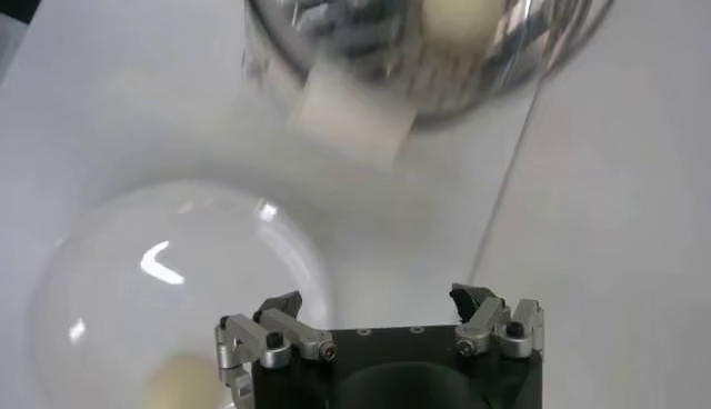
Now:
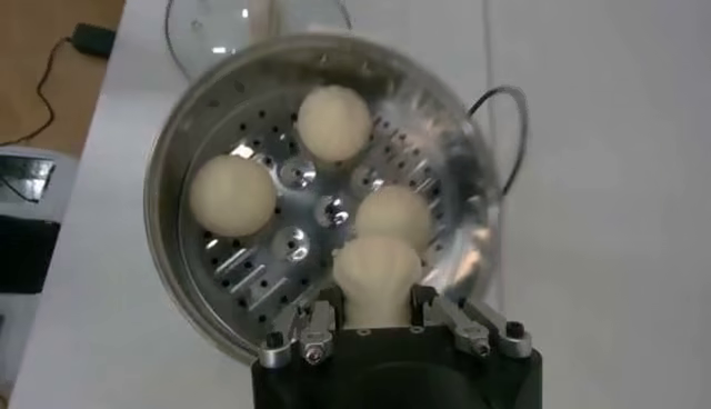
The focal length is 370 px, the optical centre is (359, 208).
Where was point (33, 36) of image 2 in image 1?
out of view
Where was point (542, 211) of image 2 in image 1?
[609, 57]
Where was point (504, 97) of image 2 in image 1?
out of view
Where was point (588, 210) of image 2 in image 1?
[654, 73]
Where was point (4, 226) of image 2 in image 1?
out of view
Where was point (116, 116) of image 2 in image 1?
out of view
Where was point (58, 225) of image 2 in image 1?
out of view
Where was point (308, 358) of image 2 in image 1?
on the gripper
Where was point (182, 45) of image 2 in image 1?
out of view
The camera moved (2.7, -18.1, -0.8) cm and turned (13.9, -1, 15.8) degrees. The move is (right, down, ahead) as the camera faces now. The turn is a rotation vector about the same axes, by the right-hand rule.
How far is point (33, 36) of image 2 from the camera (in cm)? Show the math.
In image 1: out of view, so can't triangulate
Depth ≈ 127.8 cm
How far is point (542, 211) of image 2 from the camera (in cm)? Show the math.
In image 1: (609, 57)
Lens distortion: small
Without the rotation = (609, 57) rotated by (-13.9, 1, -15.8) degrees = (562, 95)
Shift in y = 95 - 211 = -116 px
Pixels from centre = 95 - 208 = -113 px
Depth = (focal length × move down - pixels from centre × move ahead) / shift = (370 × (-18.1) - (-113) × (-0.8)) / (-116) = (-6697 - 90.4) / (-116) = -6787.4 / (-116) = 58.5 cm
